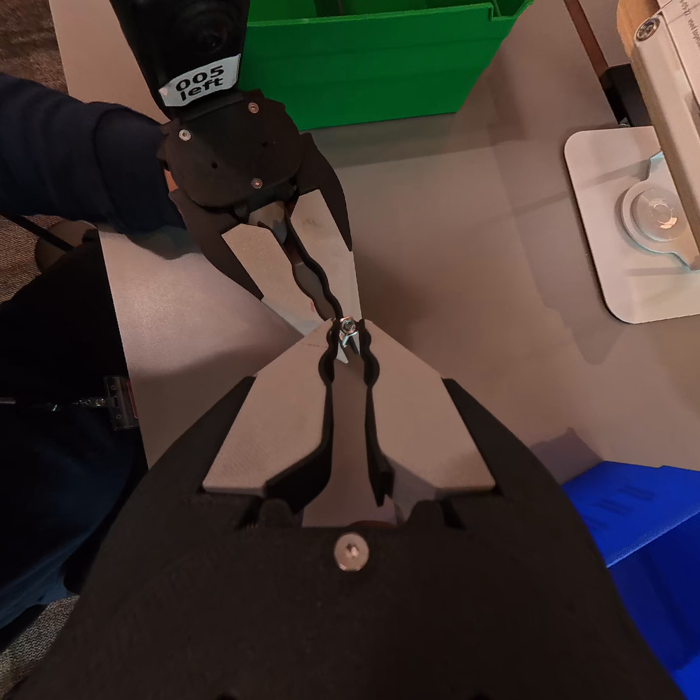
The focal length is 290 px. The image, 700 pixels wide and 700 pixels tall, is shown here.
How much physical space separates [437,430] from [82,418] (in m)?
0.425

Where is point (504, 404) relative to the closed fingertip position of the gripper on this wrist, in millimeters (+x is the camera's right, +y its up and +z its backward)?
(151, -67, -134)

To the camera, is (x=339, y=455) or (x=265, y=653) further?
(x=339, y=455)

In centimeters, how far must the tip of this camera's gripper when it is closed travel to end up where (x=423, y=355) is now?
15.3

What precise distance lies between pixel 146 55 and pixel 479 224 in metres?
0.296

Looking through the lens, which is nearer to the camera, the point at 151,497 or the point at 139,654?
the point at 139,654

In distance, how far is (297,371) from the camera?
0.098m

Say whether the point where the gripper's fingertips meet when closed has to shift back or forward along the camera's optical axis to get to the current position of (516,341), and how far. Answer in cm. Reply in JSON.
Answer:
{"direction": "forward", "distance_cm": 14.4}

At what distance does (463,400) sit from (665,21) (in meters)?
0.337

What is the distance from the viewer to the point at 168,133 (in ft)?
0.509

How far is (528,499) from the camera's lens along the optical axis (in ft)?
0.202

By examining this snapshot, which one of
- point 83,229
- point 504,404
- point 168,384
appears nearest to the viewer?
point 168,384

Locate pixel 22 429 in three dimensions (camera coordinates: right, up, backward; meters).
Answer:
(-0.313, -0.076, -0.281)

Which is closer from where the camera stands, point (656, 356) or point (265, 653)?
point (265, 653)

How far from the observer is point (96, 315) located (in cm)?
41.5

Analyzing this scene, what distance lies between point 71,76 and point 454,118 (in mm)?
400

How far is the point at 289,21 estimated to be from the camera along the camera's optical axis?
20.8 cm

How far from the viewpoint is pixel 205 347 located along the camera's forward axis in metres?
0.269

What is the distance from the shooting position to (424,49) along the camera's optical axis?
0.247 m

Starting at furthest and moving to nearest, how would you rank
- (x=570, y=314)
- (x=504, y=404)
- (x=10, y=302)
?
(x=10, y=302) > (x=570, y=314) > (x=504, y=404)

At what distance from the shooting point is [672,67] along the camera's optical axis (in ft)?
0.663

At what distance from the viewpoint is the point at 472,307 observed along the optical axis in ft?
0.979

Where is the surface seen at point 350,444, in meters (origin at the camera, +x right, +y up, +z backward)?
(0.001, -0.086, -0.268)

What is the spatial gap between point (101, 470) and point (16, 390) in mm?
122

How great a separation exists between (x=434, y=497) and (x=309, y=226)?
15.7cm

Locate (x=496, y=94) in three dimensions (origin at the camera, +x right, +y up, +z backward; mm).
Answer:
(169, 294, -338)

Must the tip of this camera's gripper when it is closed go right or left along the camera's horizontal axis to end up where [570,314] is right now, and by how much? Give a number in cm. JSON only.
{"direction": "right", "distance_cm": 23.1}
